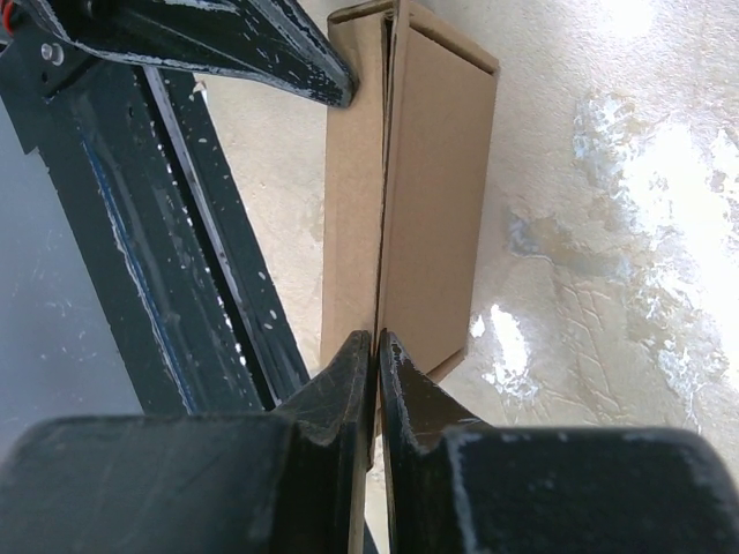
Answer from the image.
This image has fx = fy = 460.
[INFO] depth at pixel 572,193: 18.8 centimetres
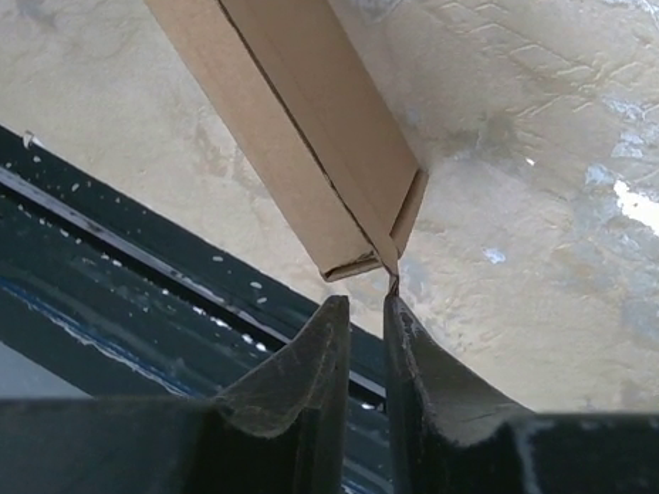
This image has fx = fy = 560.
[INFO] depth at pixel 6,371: 38.9 centimetres
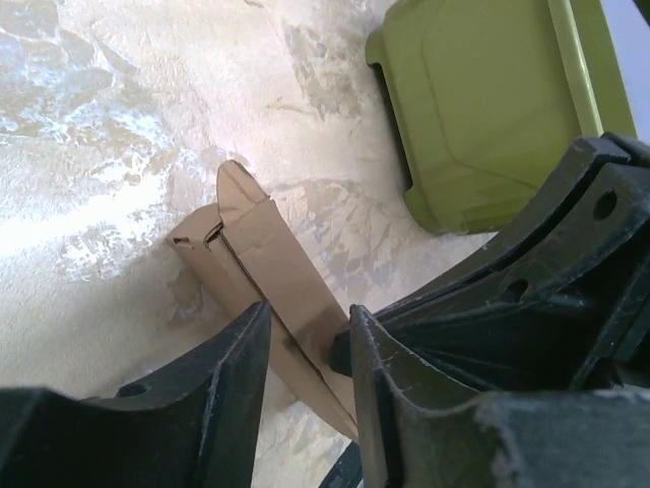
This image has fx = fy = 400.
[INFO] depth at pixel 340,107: 34.1 centimetres
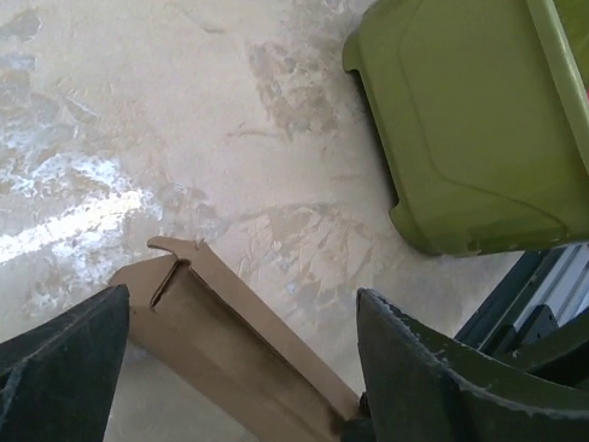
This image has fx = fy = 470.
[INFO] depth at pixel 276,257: 32.2 centimetres
